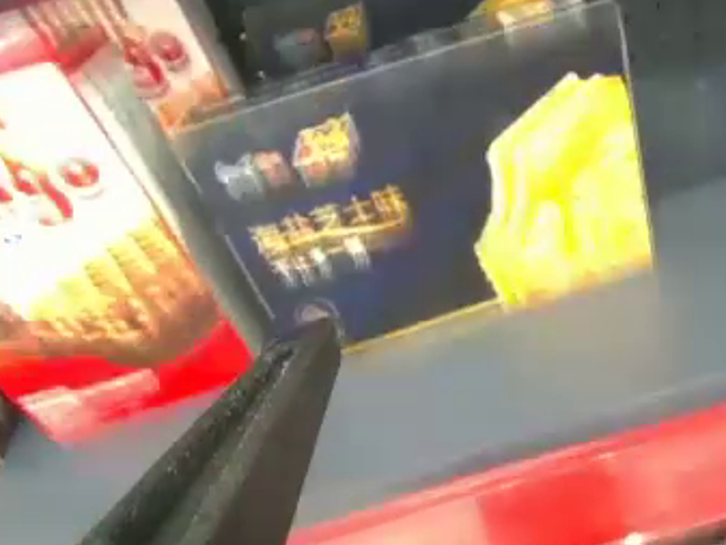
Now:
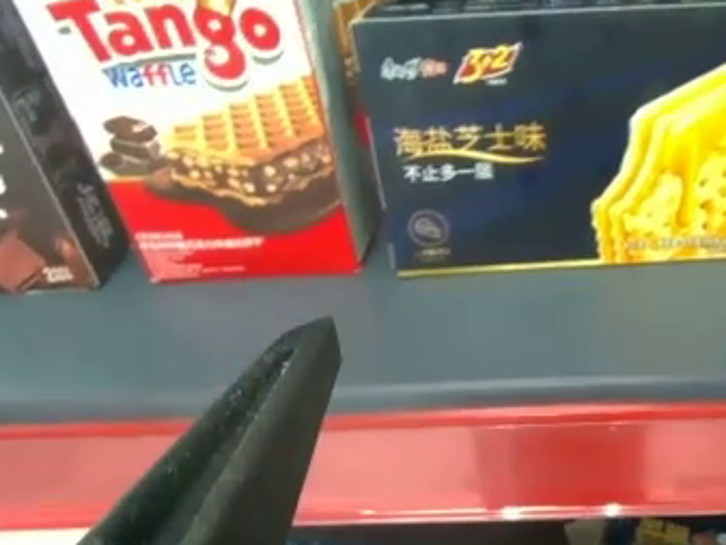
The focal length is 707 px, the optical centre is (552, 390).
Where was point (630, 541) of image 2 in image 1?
hidden
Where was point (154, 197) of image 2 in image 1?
[24, 359]
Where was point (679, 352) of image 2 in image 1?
[595, 378]
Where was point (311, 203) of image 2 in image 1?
[190, 322]
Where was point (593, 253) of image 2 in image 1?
[491, 293]
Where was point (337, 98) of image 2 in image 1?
[184, 211]
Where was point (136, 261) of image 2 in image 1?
[29, 426]
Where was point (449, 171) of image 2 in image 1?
[318, 254]
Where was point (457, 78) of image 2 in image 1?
[296, 163]
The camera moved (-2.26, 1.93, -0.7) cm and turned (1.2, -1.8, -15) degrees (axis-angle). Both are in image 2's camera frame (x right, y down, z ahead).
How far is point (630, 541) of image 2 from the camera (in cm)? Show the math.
In image 1: hidden, so can't triangulate
Depth by eye ≈ 47.4 cm
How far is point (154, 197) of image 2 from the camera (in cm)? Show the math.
In image 1: (24, 359)
Lens distortion: small
Without the rotation = (24, 359) rotated by (-1.2, 1.8, 15) degrees = (82, 245)
Parallax in x = 82 − 154 = -72 px
Pixels from centre = 82 − 552 = -470 px
Depth = (focal length × move right − pixels from centre × move ahead) ÷ parallax = (707 × (-2.26) − (-470) × (-0.7)) ÷ (-72) = (-1597.82 − 329) ÷ (-72) = -1926.82 ÷ (-72) = 26.8 cm
